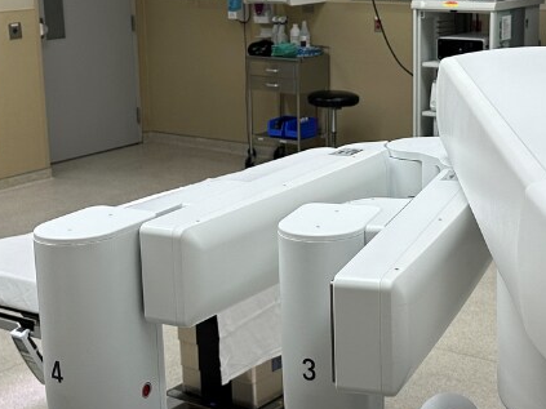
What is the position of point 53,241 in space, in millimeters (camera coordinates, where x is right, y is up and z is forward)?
(-369, -63, 2054)

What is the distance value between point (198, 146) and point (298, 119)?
131cm

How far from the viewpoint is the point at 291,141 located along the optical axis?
24.1 feet

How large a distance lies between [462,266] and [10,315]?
149 centimetres

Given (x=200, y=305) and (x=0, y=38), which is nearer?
(x=200, y=305)

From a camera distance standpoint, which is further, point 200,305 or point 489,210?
point 200,305

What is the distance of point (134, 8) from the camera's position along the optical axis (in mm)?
8307

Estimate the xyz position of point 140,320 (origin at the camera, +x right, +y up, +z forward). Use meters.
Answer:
(-0.23, -0.21, 2.14)

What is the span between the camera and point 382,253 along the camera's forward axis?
1718 mm

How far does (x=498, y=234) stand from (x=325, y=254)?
0.40 meters

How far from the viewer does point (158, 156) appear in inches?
318

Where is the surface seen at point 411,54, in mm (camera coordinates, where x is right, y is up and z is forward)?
(815, 882, 7123)

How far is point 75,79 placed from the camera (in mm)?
7916

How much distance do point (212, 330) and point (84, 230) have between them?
142cm

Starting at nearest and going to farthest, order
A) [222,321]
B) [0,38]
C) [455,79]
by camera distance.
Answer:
[455,79] → [222,321] → [0,38]

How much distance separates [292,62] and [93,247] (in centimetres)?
528

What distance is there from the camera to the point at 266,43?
7407 millimetres

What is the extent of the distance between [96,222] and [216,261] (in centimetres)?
22

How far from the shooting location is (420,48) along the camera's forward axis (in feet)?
20.3

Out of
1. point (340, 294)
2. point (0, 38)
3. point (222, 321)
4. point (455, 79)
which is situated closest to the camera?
point (340, 294)

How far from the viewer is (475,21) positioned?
21.0 ft

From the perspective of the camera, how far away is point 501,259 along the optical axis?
1.54 m
